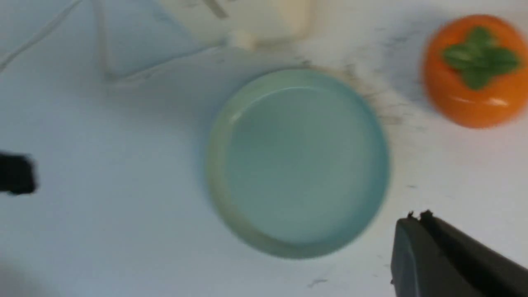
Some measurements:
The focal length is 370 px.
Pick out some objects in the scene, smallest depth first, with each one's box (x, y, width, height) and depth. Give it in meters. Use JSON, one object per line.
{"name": "orange persimmon", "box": [422, 15, 106, 113], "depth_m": 0.289}
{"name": "light green plate", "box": [207, 70, 182, 188], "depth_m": 0.375}

